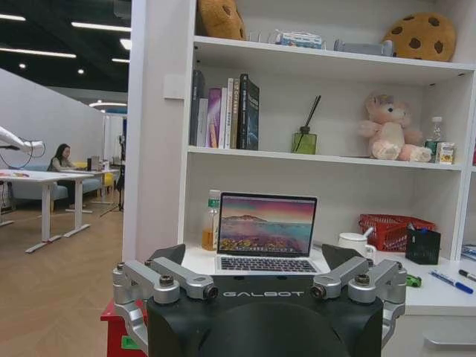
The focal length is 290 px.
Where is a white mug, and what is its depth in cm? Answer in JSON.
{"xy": [352, 241], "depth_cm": 85.3}
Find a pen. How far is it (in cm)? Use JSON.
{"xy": [436, 274], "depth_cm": 85.7}
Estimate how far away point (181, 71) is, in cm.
110.9
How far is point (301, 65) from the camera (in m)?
1.026
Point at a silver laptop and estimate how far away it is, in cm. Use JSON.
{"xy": [265, 230], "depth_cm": 88.1}
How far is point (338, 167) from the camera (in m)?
1.194
